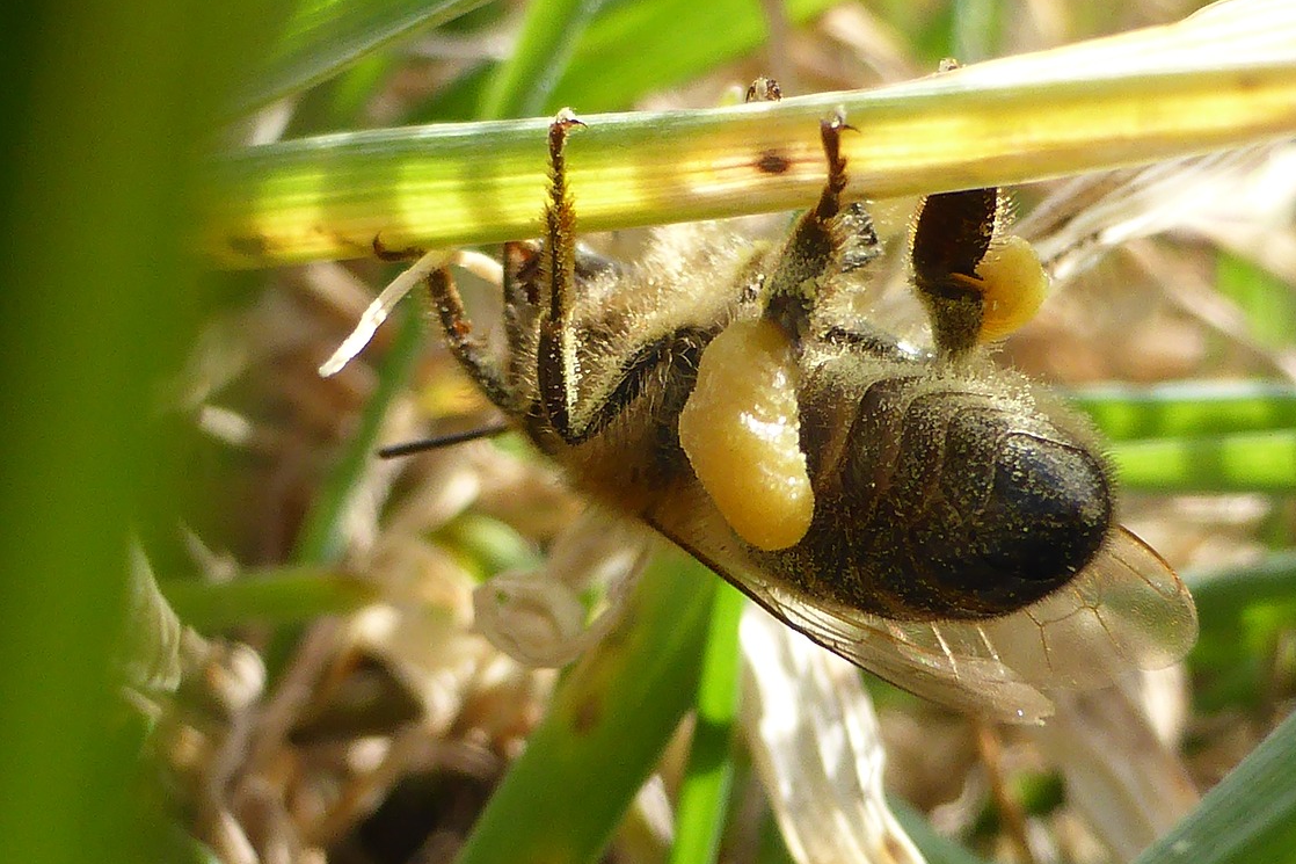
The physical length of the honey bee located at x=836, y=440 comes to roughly 13 mm.
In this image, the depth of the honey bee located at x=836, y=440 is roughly 37 mm.
